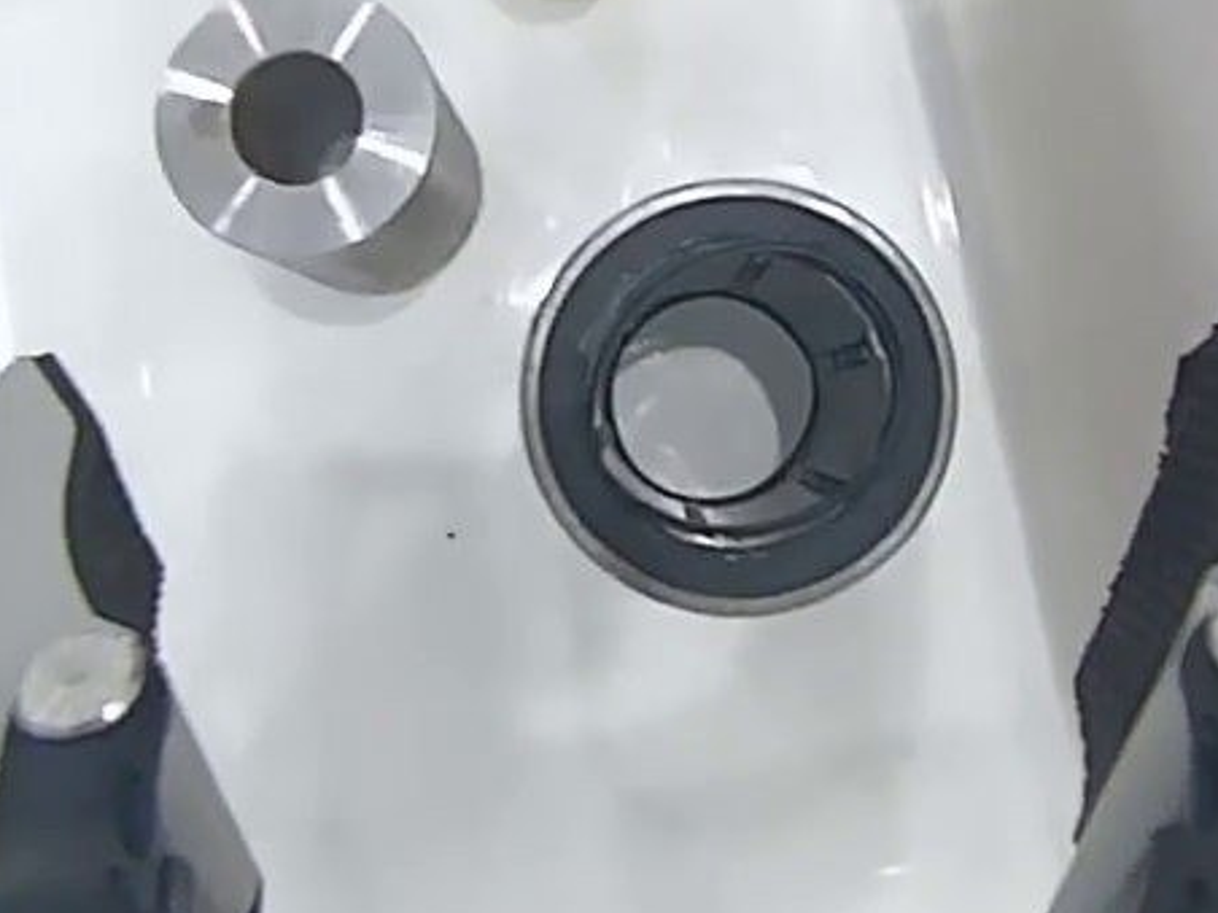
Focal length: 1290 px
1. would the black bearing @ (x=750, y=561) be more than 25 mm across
Yes.
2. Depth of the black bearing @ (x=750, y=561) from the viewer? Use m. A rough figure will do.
Roughly 0.15 m from the viewpoint.
